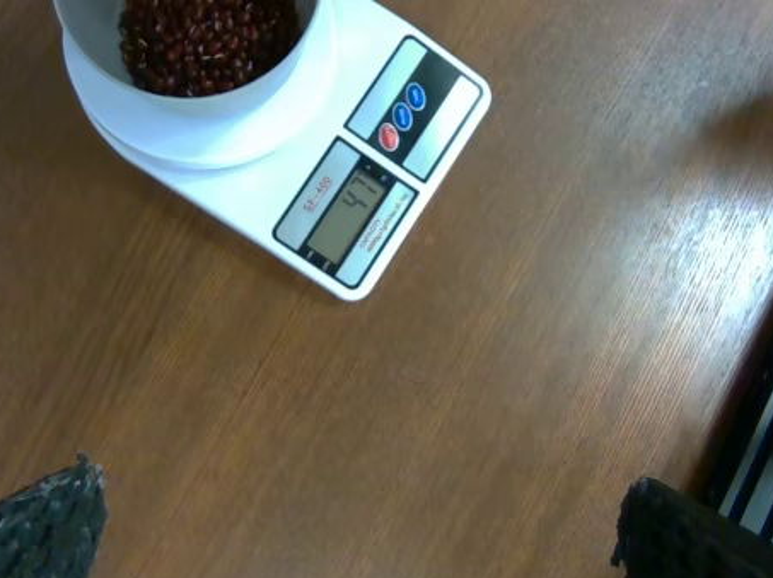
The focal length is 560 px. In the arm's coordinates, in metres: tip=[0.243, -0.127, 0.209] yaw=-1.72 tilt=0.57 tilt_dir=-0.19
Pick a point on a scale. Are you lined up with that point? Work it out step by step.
Scale: at (314, 171)
Spot straight below the gripper: (358, 412)
Gap right in the picture ≈ -0.026 m
Gap up in the picture ≈ 0.132 m
Picture right, in the arm's axes = (cos(yaw), sin(yaw)) = (cos(-1.72), sin(-1.72)) = (-0.149, -0.989)
Picture up, in the arm's axes = (-sin(yaw), cos(yaw)) = (0.989, -0.149)
Move = gap right × picture right + gap up × picture up = -0.026 × (-0.149, -0.989) + 0.132 × (0.989, -0.149) = (0.134, 0.006) m
New position = tip + move = (0.243, -0.127) + (0.134, 0.006) = (0.377, -0.121) m
Distance to move = √(0.134² + 0.006²) = 0.134 m
Lined up (within 0.02 m)? 0.134 ≥ 0.02, so no
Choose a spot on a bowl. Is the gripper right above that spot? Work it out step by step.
Bowl: at (197, 108)
Spot straight below the gripper: (358, 412)
Gap right in the picture ≈ -0.076 m
Gap up in the picture ≈ 0.141 m
Picture right, in the arm's axes = (cos(yaw), sin(yaw)) = (cos(-1.72), sin(-1.72)) = (-0.149, -0.989)
Picture up, in the arm's axes = (-sin(yaw), cos(yaw)) = (0.989, -0.149)
Move = gap right × picture right + gap up × picture up = -0.076 × (-0.149, -0.989) + 0.141 × (0.989, -0.149) = (0.151, 0.054) m
New position = tip + move = (0.243, -0.127) + (0.151, 0.054) = (0.394, -0.073) m
Distance to move = √(0.151² + 0.054²) = 0.160 m
Lined up (within 0.02 m)? 0.160 ≥ 0.02, so no
